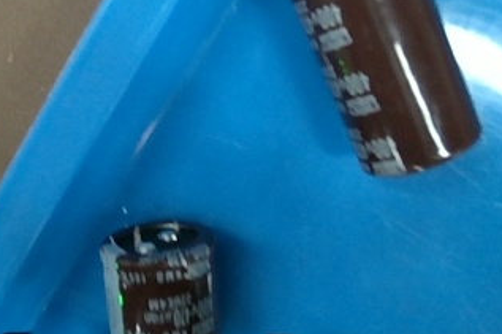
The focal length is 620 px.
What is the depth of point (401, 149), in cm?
13.8
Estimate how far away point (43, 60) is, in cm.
16.9
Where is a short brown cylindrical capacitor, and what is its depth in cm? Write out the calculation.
Position in the image: (167, 320)
Opposite edges: (109, 330), (216, 316)
Size in the image = sqrt((216 - 109)**2 + (330 - 316)**2) = 108 px
True size ~ 2.7 cm
Depth = focal length * true size / size in the image = 620 * 2.7 / 108 = 15.5 cm
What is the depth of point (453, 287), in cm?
17.3
